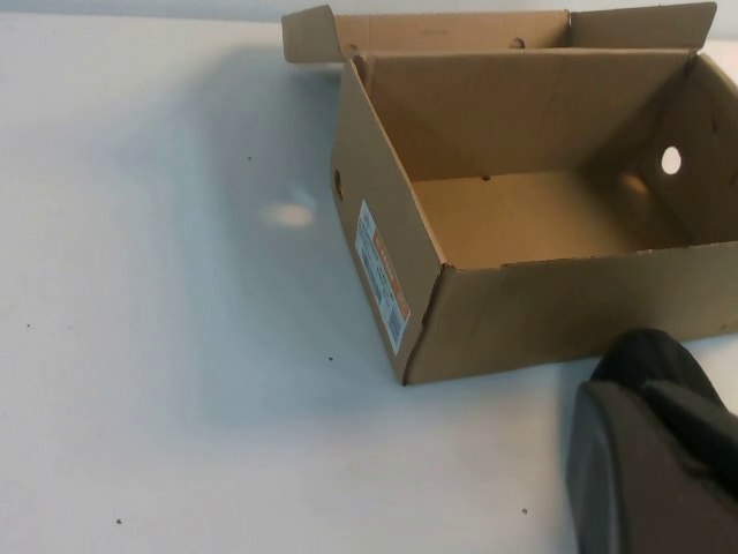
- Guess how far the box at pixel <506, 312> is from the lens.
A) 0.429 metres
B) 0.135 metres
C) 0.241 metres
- A)
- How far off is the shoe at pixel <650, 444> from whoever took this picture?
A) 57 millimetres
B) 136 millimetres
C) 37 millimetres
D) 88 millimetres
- D)
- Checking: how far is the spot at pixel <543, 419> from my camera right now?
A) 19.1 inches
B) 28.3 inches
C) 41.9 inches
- A)
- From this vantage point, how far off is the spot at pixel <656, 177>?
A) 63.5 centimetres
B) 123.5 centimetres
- A)
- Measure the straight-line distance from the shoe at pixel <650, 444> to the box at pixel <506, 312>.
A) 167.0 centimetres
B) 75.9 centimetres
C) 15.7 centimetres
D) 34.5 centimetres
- D)
